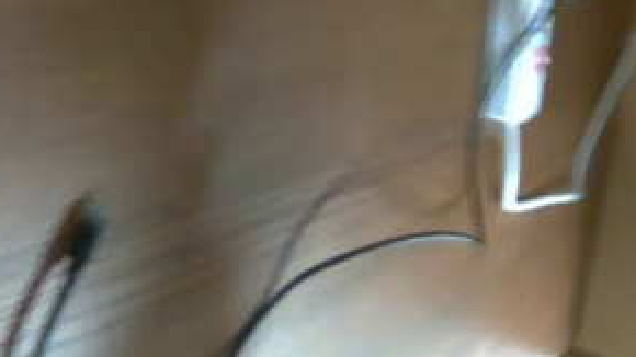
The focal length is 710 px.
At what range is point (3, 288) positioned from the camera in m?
0.261

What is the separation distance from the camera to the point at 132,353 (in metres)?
0.320

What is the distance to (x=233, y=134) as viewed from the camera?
1.111 ft

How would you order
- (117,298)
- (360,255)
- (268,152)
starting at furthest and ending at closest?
(360,255), (268,152), (117,298)

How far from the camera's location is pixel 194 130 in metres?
0.318

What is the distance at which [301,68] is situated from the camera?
368 millimetres

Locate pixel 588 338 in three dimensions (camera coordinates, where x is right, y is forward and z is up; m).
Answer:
(0.370, 0.970, -0.219)

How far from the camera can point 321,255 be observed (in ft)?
1.384

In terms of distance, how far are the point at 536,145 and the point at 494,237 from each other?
101 millimetres

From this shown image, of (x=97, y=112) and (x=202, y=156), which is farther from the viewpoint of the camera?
(x=202, y=156)

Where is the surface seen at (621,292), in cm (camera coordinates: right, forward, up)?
(39.8, 92.8, -14.9)

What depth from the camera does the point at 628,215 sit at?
902mm

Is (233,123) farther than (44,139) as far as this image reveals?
Yes

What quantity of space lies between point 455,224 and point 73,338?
345mm

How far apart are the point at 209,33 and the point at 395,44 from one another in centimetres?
15.7

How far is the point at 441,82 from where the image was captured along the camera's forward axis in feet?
1.617

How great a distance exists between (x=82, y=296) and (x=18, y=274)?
0.105 feet

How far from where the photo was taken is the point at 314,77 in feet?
1.241

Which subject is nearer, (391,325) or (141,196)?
(141,196)

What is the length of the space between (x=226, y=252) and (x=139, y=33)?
12.1 centimetres

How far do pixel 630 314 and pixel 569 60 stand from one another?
16.13 inches

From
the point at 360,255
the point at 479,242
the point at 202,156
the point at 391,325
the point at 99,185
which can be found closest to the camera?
the point at 99,185

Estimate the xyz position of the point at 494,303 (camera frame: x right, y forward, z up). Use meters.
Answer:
(0.170, 0.686, -0.120)
